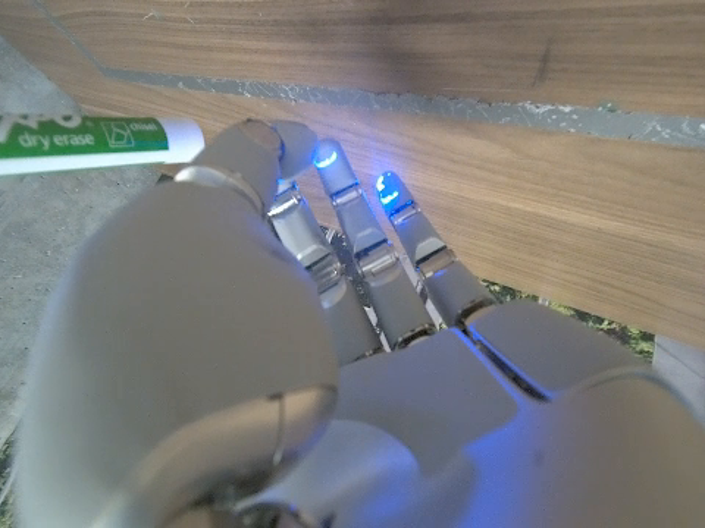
estimated depth of point (13,323) (meters): 0.627
depth offset point (0,282) relative to point (622,66) (meters): 0.429
point (0,282) to point (657,107) straight line (meters): 0.907
which nearer point (194,56) vs point (470,44): point (470,44)
camera depth of point (657,107) (meters): 0.178
depth of point (630,232) (meters): 0.259
point-to-point distance point (13,323)–point (622,66) (meters): 0.924
